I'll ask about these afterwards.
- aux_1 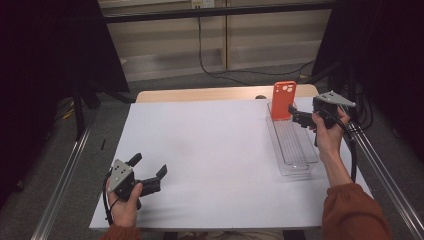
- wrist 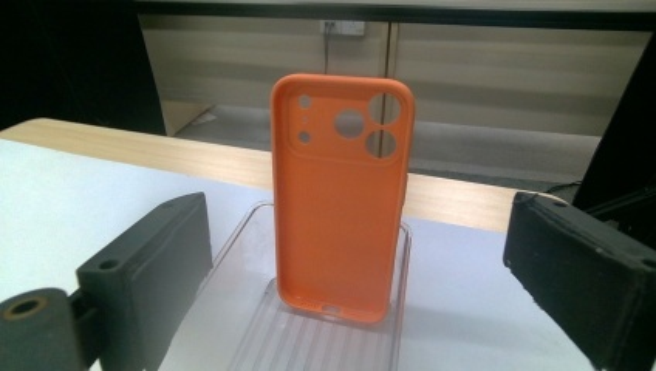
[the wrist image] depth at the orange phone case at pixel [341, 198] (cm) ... 20
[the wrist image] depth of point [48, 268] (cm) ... 27
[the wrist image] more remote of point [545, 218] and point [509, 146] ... point [509, 146]
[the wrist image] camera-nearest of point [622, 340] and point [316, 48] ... point [622, 340]
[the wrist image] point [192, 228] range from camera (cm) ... 8
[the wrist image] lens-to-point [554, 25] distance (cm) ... 79
